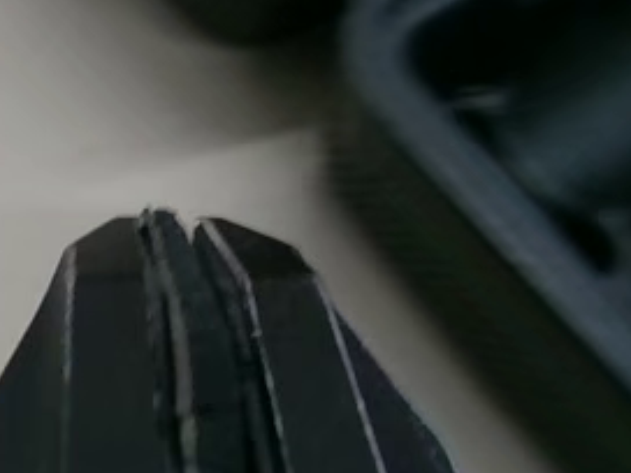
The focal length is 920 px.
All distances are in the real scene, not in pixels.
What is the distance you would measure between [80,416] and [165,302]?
1.2 centimetres

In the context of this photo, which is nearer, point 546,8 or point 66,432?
point 66,432

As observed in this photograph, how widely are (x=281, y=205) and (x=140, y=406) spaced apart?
0.166 feet

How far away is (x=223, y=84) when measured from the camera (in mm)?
116

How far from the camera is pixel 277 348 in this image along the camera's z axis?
67mm

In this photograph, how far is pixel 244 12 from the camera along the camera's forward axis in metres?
0.12

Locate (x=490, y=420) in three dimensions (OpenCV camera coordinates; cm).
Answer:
(1.9, 2.0, 10.4)

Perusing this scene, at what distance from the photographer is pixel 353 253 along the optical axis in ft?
0.36

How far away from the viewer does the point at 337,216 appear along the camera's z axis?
0.11m

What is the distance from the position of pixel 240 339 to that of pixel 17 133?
0.06 m

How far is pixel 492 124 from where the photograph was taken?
11.2 centimetres

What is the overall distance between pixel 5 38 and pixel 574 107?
71 mm

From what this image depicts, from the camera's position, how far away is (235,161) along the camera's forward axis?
0.365 ft

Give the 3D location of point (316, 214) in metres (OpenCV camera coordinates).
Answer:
(0.000, -0.003, 0.110)

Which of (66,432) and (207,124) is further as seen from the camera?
(207,124)

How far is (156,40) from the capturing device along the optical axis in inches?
4.63

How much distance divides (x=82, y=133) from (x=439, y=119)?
1.72 inches

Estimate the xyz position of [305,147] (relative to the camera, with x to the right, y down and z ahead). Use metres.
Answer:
(-0.002, -0.011, 0.113)

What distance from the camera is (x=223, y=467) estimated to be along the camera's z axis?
0.198 ft

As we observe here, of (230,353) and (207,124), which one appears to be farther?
(207,124)

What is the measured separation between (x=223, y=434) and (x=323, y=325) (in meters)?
0.01
